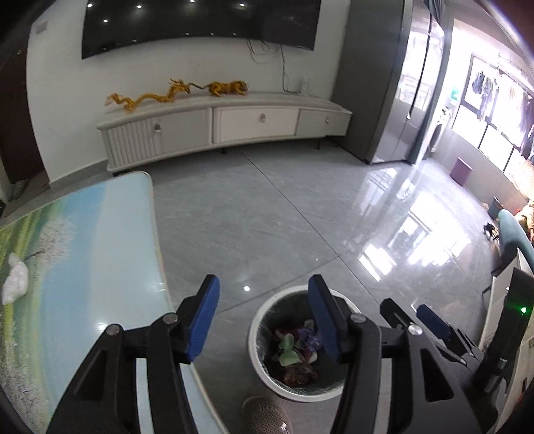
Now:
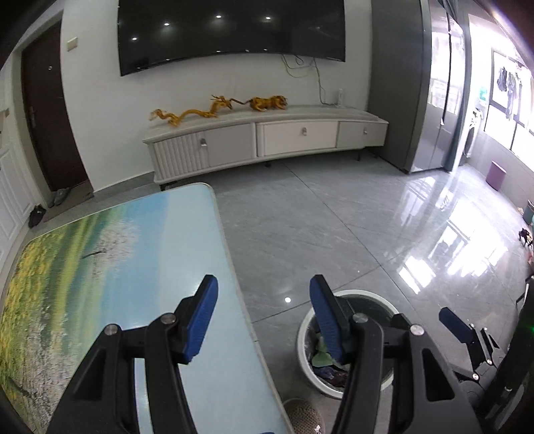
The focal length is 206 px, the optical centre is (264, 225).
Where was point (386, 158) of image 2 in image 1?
[347, 148]
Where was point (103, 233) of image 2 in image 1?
[44, 230]
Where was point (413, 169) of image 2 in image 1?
[374, 159]
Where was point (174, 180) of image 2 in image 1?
[126, 168]
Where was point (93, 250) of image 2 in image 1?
[34, 250]
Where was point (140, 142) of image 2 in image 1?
[94, 129]
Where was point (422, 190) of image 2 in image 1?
[383, 181]
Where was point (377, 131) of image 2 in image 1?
[340, 121]
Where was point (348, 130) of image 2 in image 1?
[309, 118]
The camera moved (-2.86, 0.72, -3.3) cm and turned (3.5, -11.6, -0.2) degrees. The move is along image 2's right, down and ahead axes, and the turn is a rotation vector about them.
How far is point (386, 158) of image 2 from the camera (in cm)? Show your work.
In image 1: (347, 148)
Lens distortion: too large to triangulate
Depth: about 156.1 cm
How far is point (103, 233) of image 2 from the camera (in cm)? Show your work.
In image 1: (44, 230)
Lens distortion: too large to triangulate
Depth: about 28.8 cm
